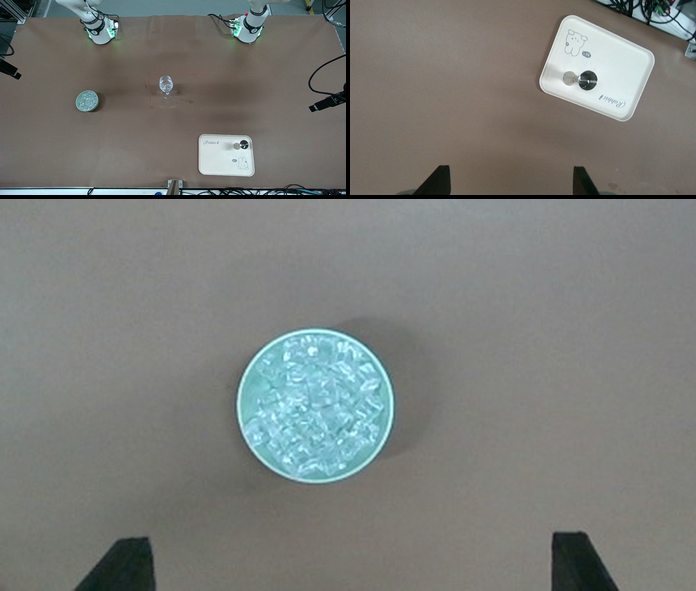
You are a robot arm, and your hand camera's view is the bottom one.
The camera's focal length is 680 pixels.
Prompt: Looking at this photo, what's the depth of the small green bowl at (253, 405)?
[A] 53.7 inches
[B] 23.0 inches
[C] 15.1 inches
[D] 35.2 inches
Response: B

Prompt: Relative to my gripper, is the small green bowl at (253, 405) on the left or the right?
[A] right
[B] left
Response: B

